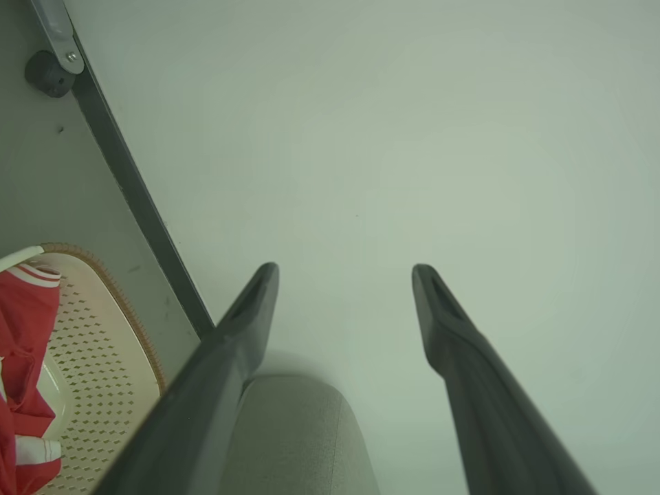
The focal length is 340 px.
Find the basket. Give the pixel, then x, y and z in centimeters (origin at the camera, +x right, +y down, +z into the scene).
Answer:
[100,331], at (-28.6, 10.4, 41.1)

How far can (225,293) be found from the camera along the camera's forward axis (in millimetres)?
682

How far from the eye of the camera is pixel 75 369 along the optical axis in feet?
1.418

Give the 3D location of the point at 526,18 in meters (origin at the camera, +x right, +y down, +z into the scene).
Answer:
(0.274, -0.321, 0.451)

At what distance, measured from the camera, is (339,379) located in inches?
26.85

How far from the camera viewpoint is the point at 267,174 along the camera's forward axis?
576 mm

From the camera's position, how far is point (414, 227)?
0.589 metres

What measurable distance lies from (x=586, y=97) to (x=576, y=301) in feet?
1.129

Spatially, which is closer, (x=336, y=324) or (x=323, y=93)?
(x=323, y=93)

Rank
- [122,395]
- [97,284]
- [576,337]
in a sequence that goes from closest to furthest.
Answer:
[97,284] → [122,395] → [576,337]

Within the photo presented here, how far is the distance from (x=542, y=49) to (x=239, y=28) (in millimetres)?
437

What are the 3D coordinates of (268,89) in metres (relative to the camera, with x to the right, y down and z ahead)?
(-0.094, -0.242, 0.521)

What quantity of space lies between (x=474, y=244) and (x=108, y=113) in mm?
650

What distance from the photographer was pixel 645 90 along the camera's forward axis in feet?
1.518

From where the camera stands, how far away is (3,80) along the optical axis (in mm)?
450

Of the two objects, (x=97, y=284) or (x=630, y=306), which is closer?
(x=97, y=284)

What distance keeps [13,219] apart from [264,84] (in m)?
0.387

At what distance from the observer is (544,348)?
1.974 feet
